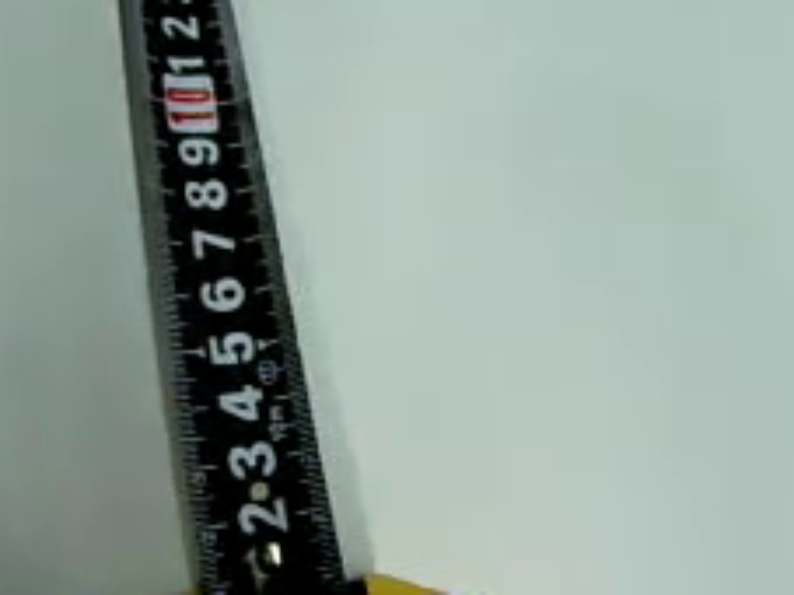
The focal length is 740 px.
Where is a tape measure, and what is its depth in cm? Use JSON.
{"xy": [267, 554], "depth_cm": 10.7}
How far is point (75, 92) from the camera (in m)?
0.160
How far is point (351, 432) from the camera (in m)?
0.136
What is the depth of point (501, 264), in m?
0.147
